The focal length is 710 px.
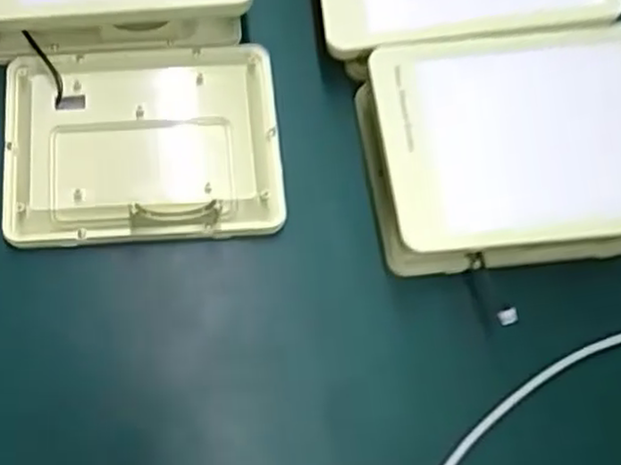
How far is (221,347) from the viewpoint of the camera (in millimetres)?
332

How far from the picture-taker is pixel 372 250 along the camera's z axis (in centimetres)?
35.4

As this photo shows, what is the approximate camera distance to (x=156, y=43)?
35.4 cm

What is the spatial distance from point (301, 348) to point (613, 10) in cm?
21.1

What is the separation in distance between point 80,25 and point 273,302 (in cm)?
16.3

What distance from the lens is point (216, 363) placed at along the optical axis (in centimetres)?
33.0

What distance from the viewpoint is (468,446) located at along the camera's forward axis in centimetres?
33.5

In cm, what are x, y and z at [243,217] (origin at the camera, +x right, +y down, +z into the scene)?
(-3.2, -0.7, 33.8)

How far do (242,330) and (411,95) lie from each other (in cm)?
13.4

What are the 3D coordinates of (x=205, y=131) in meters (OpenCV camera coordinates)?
(-0.051, -0.050, 0.342)

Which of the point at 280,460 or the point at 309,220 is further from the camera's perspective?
the point at 309,220

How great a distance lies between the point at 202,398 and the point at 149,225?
8.3 cm

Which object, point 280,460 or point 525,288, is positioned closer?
point 280,460

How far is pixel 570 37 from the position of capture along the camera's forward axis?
0.346 metres

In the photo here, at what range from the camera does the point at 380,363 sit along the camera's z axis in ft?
1.121

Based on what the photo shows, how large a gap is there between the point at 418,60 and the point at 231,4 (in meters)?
0.091

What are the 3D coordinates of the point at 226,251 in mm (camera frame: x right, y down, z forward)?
(-41, 9, 344)

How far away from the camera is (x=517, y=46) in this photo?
0.346 metres

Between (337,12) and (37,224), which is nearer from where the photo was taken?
(37,224)

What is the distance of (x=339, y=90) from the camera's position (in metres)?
0.379

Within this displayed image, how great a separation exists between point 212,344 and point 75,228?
84 millimetres
